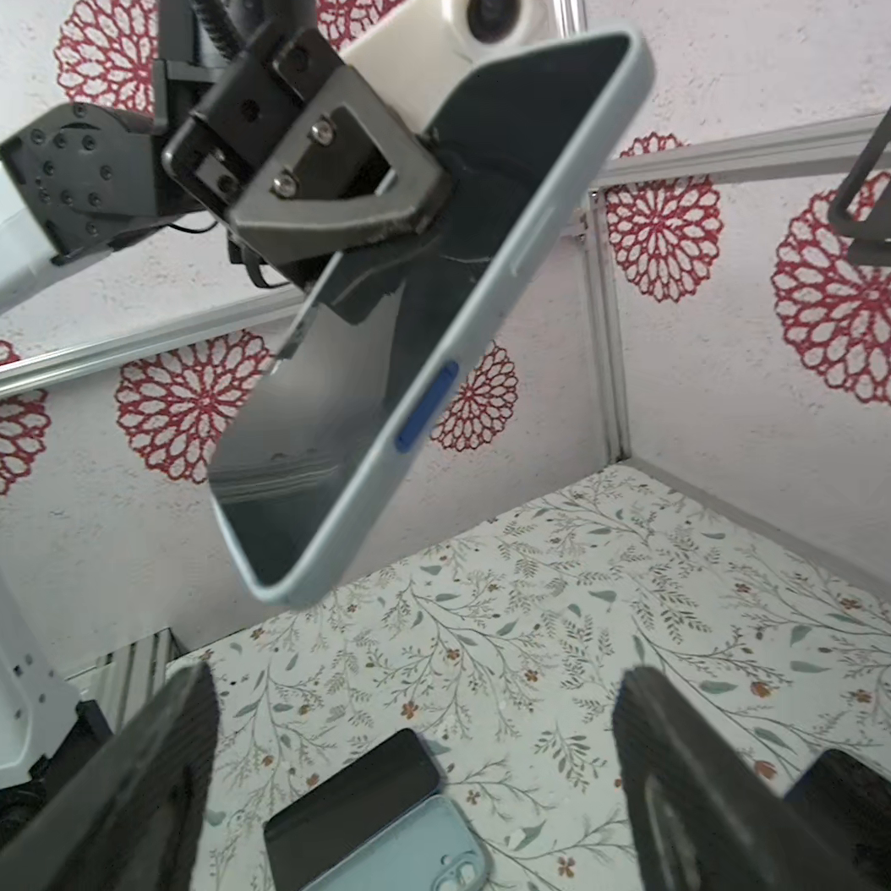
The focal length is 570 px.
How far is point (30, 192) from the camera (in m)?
0.271
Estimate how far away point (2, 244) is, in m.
0.282
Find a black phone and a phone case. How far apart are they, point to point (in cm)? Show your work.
Black phone: pixel (326, 824), depth ≈ 47.1 cm
Phone case: pixel (422, 856), depth ≈ 44.1 cm
Difference in the image plane ≈ 7.9 cm
Depth difference = 47.1 - 44.1 = 3.0 cm
Straight-line distance = √(difference in the image plane² + depth difference²) = √(7.9² + 3.0²) = 8.5 cm
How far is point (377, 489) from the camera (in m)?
0.118
